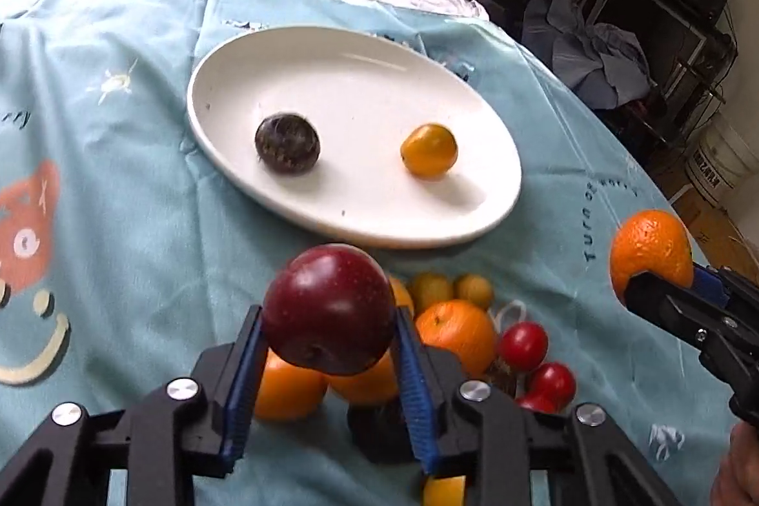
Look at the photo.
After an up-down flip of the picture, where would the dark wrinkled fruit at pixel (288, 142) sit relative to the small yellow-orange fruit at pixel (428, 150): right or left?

left

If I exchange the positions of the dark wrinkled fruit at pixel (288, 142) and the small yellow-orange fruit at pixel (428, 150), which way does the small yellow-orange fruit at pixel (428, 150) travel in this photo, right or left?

left

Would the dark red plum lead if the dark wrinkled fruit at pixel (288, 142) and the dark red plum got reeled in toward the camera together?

yes

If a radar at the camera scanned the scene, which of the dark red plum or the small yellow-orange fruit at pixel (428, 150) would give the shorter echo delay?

the dark red plum

